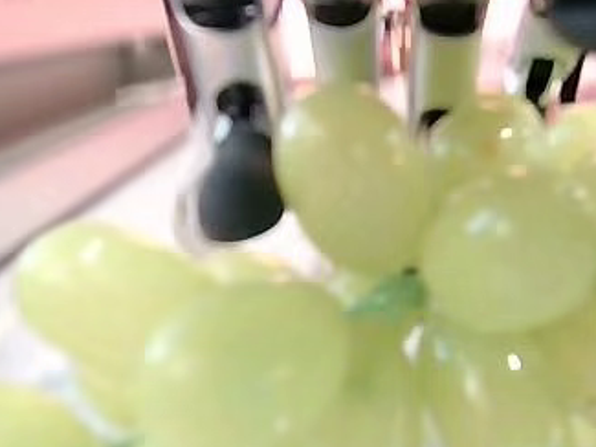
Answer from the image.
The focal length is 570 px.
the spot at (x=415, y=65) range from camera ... 5 inches
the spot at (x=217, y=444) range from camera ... 4 inches
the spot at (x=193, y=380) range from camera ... 3 inches
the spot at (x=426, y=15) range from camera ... 5 inches
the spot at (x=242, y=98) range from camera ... 5 inches
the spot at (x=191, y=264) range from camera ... 4 inches
